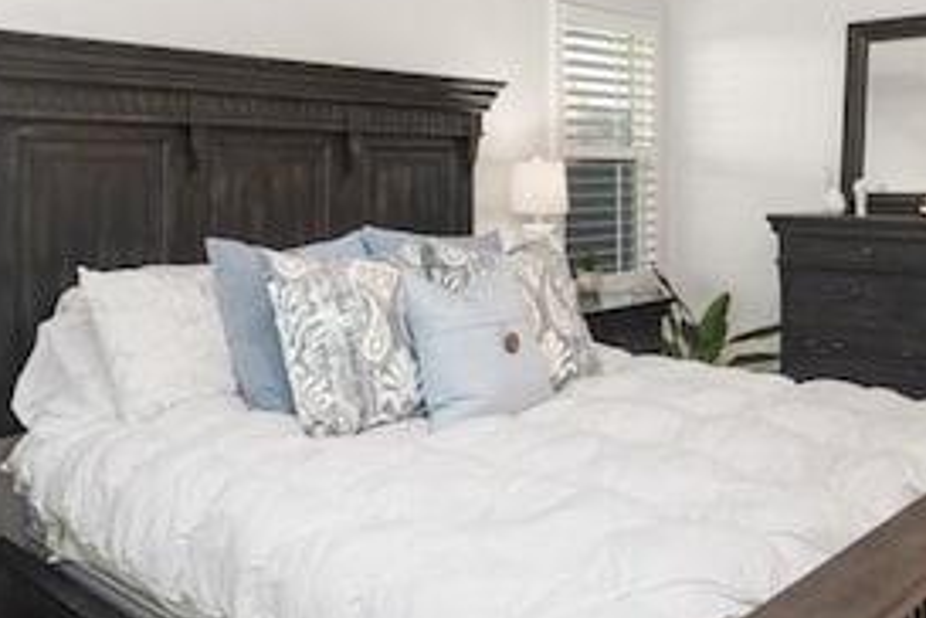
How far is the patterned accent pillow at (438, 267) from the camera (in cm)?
285.7
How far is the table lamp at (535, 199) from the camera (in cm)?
417.6
